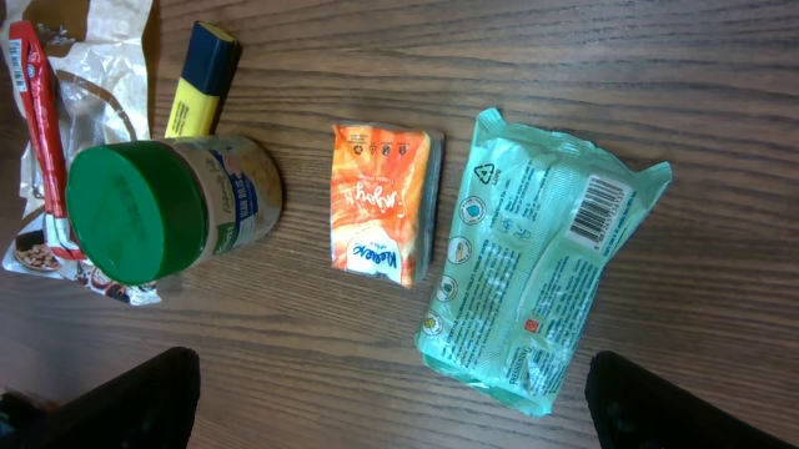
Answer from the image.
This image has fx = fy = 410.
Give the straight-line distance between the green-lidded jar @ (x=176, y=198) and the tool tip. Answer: 5.3 in.
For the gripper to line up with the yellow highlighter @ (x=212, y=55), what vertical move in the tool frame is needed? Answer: Up: 2.5 in.
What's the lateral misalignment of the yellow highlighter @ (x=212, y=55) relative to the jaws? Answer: Left: 4.0 in.
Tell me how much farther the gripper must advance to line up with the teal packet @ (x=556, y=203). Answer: 3.3 in.
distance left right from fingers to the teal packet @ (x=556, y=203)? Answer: Right: 2.6 in.
